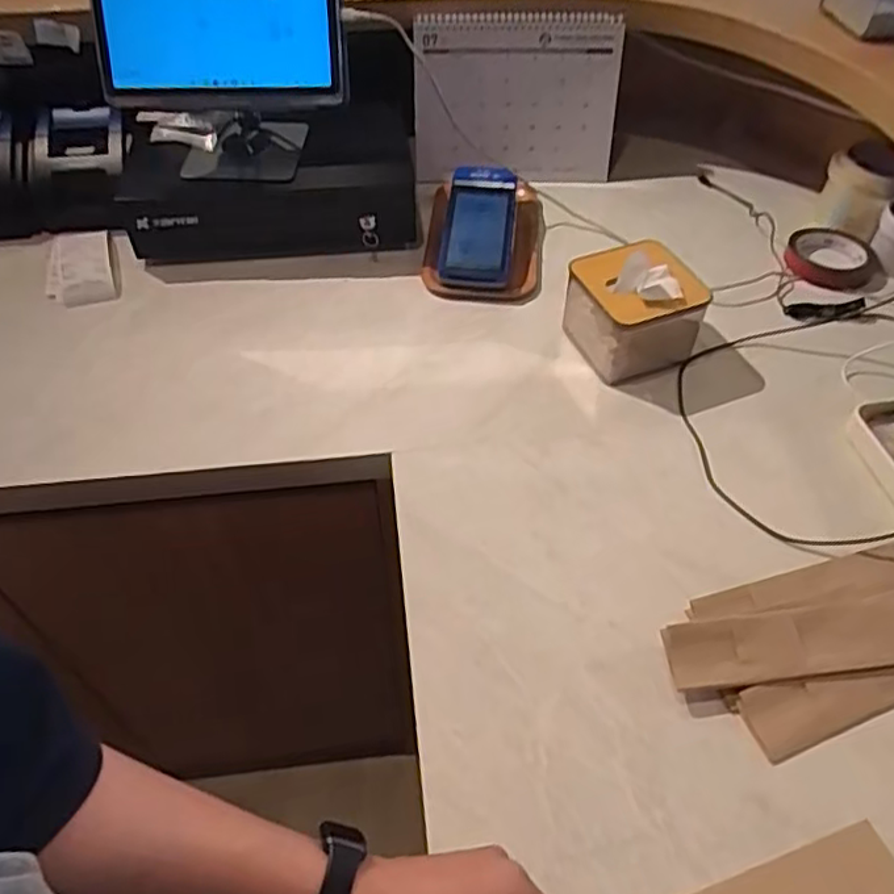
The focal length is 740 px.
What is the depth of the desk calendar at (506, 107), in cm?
95.3
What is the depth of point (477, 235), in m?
0.863
